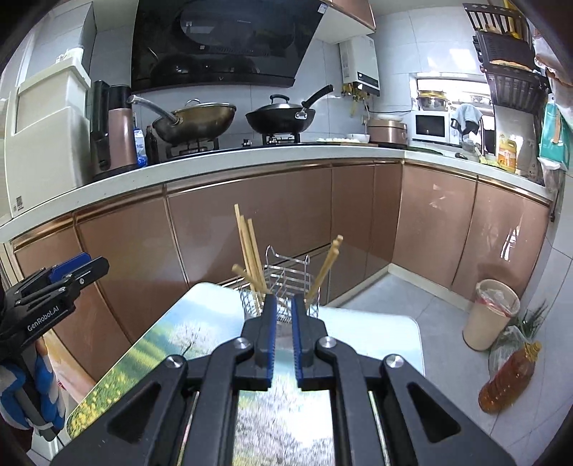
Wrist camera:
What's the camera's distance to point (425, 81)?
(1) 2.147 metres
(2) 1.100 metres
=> 2
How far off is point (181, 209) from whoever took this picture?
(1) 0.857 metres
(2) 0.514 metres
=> 2
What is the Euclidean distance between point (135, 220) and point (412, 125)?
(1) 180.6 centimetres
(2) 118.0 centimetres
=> 1
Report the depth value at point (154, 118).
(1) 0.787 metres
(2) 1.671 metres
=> 1
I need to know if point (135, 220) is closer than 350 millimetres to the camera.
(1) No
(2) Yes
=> 1
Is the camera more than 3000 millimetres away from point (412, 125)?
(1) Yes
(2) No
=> 2
